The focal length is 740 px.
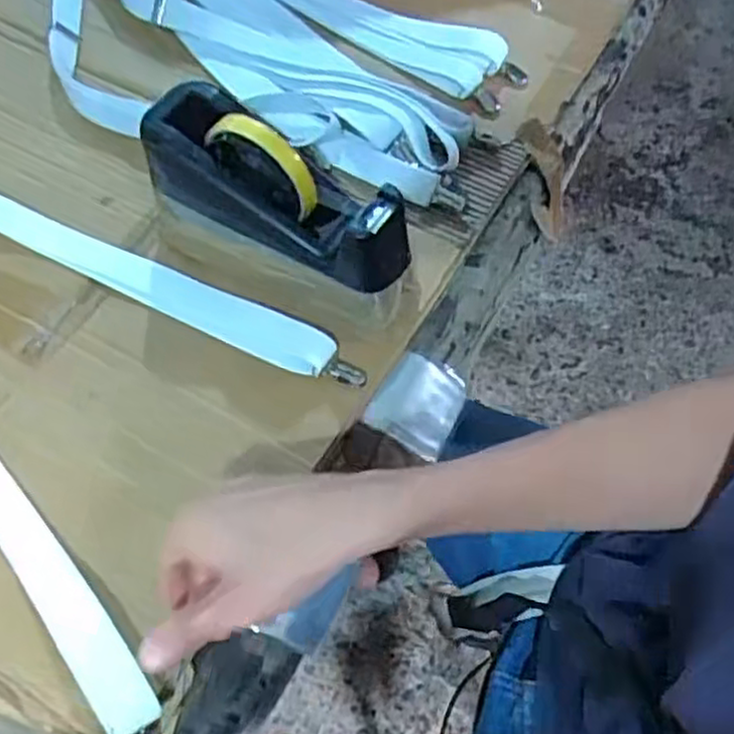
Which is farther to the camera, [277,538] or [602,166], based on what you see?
[602,166]

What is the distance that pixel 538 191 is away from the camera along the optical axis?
0.60 meters

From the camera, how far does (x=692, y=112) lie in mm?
1727

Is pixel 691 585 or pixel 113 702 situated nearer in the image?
pixel 691 585

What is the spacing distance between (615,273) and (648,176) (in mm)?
277

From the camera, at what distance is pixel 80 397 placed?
51.7 centimetres

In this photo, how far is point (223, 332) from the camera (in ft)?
1.73

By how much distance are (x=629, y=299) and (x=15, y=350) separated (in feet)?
4.01

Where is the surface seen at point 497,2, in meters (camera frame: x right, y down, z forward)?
(0.126, -0.351, 0.713)

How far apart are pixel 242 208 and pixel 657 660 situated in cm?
36.6

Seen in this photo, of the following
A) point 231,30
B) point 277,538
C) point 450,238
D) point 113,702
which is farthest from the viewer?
point 231,30

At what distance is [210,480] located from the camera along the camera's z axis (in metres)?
0.48

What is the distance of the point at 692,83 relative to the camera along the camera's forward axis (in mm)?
1760

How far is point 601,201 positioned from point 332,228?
1235 mm

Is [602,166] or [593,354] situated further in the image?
[602,166]

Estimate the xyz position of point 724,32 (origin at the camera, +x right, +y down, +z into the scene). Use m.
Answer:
(0.891, -0.833, 1.838)

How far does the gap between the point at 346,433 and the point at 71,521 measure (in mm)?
182

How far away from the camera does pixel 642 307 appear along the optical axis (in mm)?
1466

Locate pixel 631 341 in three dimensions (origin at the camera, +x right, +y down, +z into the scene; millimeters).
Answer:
(510, -50, 1427)

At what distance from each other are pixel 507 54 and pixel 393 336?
0.29m

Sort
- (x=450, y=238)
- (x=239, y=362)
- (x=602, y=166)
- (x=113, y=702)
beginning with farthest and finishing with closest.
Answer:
(x=602, y=166) → (x=450, y=238) → (x=239, y=362) → (x=113, y=702)

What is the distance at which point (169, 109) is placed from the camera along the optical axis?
0.48 m

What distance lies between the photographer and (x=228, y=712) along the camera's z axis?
0.43m
